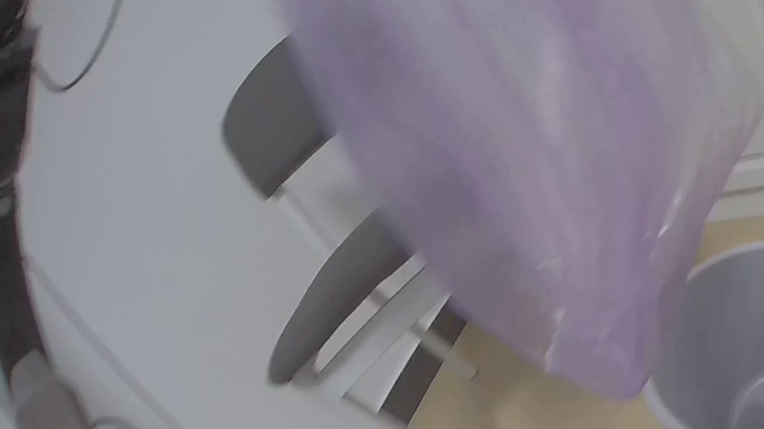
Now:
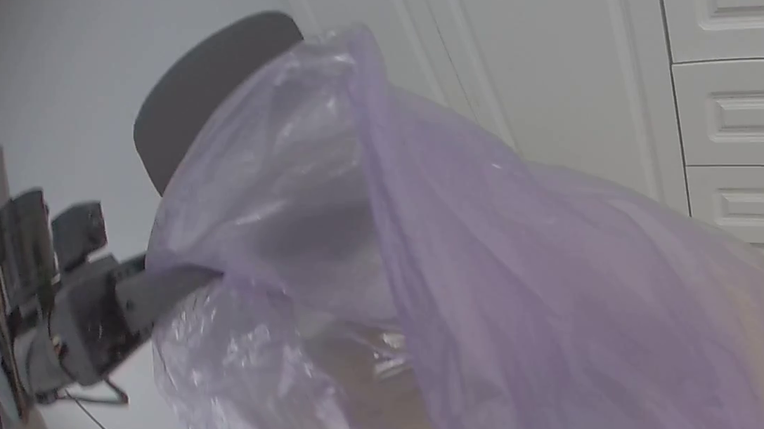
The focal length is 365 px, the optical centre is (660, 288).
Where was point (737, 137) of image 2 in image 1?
out of view
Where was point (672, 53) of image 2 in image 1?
out of view
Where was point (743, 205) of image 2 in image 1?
out of view
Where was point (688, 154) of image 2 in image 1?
out of view
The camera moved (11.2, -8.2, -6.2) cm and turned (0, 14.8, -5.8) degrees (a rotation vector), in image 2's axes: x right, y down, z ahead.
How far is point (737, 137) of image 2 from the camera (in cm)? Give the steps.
In image 1: out of view, so can't triangulate
Depth by eye ~ 57.5 cm
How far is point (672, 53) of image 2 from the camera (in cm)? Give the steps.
In image 1: out of view, so can't triangulate
Depth by eye ~ 49.1 cm
